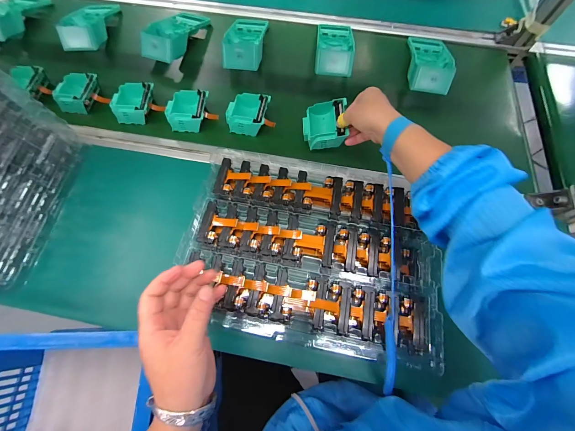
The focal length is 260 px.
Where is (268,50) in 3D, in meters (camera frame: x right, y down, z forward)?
(-0.048, -0.407, 0.636)

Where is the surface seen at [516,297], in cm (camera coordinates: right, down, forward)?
(20.3, 7.3, 22.8)

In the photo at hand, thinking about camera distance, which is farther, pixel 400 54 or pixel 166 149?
pixel 400 54

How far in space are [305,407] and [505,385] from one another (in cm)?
32.9

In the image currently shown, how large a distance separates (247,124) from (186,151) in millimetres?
131

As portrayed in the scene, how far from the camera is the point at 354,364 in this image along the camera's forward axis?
37.7 centimetres

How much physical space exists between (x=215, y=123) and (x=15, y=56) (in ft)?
1.860

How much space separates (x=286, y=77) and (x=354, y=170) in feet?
1.075

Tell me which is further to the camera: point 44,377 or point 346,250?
point 44,377

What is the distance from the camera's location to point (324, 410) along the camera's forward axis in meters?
0.423

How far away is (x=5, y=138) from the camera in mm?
367

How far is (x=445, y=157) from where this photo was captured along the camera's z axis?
287 mm

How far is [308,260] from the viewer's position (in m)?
0.404

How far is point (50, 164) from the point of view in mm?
435

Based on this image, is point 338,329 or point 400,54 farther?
point 400,54

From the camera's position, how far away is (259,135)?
52.2 cm

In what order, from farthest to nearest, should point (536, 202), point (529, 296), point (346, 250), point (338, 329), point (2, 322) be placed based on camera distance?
point (2, 322) → point (536, 202) → point (346, 250) → point (338, 329) → point (529, 296)

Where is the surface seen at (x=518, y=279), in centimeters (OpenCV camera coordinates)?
(20.2, 5.6, 22.5)

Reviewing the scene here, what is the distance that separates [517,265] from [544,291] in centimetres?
2.7

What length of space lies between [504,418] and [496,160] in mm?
227

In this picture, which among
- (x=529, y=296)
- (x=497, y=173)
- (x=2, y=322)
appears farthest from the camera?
(x=2, y=322)

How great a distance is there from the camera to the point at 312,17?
68.4 centimetres

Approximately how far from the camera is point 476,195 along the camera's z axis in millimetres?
256
